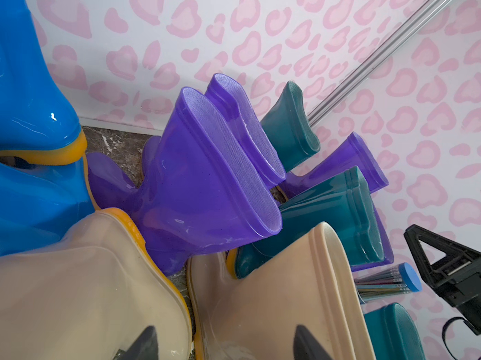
(1) fingertips to the standing beige boot under 400 millimeters?
[A] No
[B] Yes
Solution: B
